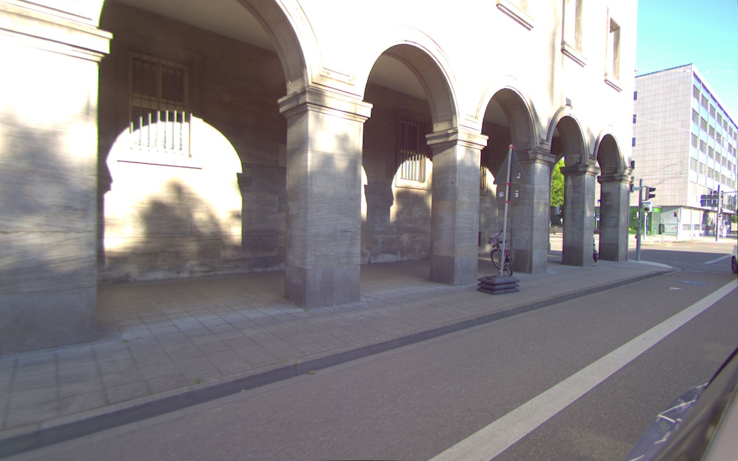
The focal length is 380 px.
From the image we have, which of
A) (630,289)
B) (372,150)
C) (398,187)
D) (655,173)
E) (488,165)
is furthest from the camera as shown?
(655,173)

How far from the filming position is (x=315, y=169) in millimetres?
6053

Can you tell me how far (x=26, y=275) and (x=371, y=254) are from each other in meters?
8.34

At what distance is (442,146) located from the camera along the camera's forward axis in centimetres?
871

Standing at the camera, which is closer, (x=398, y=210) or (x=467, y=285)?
(x=467, y=285)

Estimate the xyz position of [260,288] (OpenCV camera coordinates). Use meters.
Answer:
(-1.97, 1.14, 7.24)

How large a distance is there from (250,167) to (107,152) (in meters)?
2.77

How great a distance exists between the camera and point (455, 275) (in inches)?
332

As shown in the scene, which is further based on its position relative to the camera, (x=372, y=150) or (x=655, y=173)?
(x=655, y=173)

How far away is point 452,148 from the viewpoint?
849 centimetres

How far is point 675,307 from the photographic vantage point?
7186 millimetres

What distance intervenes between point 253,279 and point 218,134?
320 cm

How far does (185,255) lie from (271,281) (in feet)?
6.27

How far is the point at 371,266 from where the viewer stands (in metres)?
10.5

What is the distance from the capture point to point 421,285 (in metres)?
8.22

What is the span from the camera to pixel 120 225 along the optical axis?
731 cm

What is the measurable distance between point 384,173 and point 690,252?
19.5 m

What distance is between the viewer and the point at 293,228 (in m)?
6.34

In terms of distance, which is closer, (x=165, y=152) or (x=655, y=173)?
(x=165, y=152)

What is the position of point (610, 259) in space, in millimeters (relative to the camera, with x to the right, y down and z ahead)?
(9711, 1255, 15065)

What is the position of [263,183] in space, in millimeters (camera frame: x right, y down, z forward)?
(-2406, -984, 9161)

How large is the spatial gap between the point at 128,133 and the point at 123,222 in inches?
65.0

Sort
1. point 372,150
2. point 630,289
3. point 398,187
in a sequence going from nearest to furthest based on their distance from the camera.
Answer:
point 630,289 < point 372,150 < point 398,187
